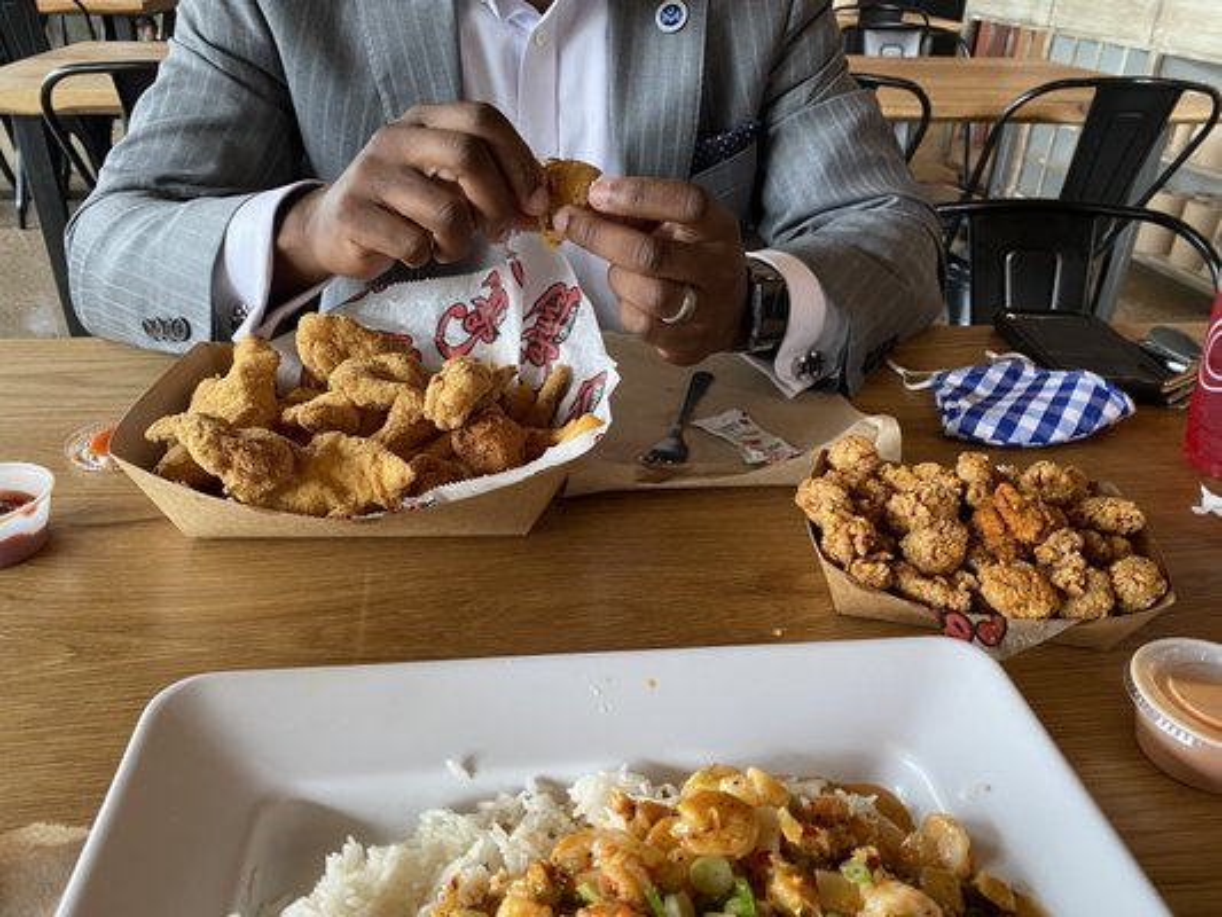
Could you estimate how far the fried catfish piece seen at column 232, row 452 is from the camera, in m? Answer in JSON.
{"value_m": 0.730}

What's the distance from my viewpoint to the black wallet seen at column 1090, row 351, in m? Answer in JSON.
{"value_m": 0.993}

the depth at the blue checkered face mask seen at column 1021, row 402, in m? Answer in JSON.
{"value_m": 0.908}

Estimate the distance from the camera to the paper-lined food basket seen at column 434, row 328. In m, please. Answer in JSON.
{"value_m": 0.886}

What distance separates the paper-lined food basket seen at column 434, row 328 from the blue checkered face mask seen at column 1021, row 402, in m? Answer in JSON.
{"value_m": 0.369}

